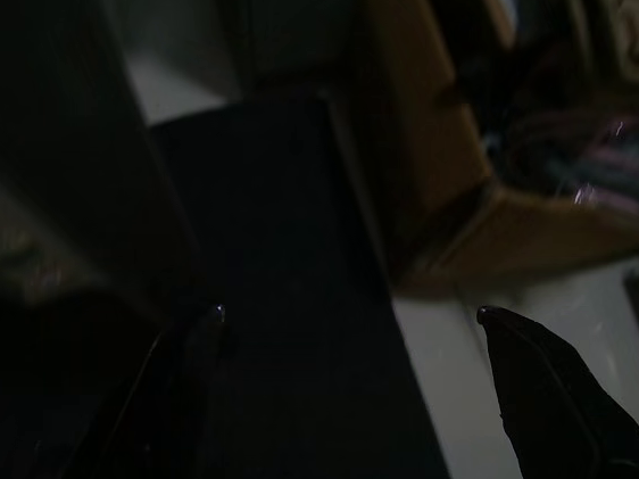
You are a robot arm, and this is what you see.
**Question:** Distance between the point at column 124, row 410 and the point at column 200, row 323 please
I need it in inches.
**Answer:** 1.0 in

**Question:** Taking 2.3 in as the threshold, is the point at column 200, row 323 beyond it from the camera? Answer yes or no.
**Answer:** yes

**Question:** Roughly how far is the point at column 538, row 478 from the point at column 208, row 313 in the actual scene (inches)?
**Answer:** 2.9 in

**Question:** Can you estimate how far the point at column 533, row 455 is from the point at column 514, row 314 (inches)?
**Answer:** 1.2 in

